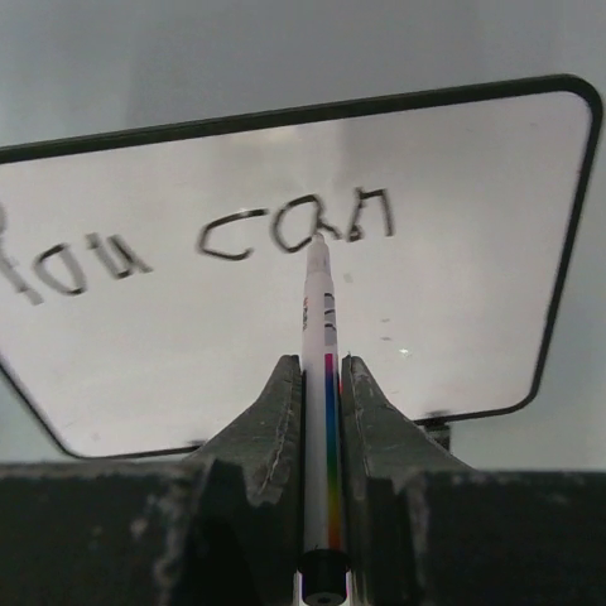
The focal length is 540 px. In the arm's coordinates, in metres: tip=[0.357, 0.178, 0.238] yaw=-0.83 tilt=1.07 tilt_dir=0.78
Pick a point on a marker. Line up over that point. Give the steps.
Marker: pixel (325, 561)
Spot straight below the gripper: (325, 367)
Gap right in the picture: about 0.004 m
Gap up in the picture: about -0.035 m
Picture right, in the arm's axes = (cos(yaw), sin(yaw)) = (cos(-0.83), sin(-0.83)) = (0.675, -0.738)
Picture up, in the arm's axes = (-sin(yaw), cos(yaw)) = (0.738, 0.675)
Move = gap right * picture right + gap up * picture up = 0.004 * (0.675, -0.738) + (-0.035) * (0.738, 0.675) = (-0.023, -0.027) m
New position = tip + move = (0.357, 0.178) + (-0.023, -0.027) = (0.334, 0.151) m
Distance to move = sqrt((-0.023)^2 + (-0.027)^2) = 0.035 m
Already lined up (within 0.02 m)? 0.035 >= 0.02, so no
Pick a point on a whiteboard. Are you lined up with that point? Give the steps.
Whiteboard: pixel (112, 261)
Spot straight below the gripper: (325, 367)
Gap right in the picture: about -0.101 m
Gap up in the picture: about 0.052 m
Picture right, in the arm's axes = (cos(yaw), sin(yaw)) = (cos(-0.83), sin(-0.83)) = (0.675, -0.738)
Picture up, in the arm's axes = (-sin(yaw), cos(yaw)) = (0.738, 0.675)
Move = gap right * picture right + gap up * picture up = -0.101 * (0.675, -0.738) + 0.052 * (0.738, 0.675) = (-0.030, 0.110) m
New position = tip + move = (0.357, 0.178) + (-0.030, 0.110) = (0.327, 0.288) m
Distance to move = sqrt((-0.030)^2 + 0.110^2) = 0.114 m
Lined up (within 0.02 m)? 0.114 >= 0.02, so no
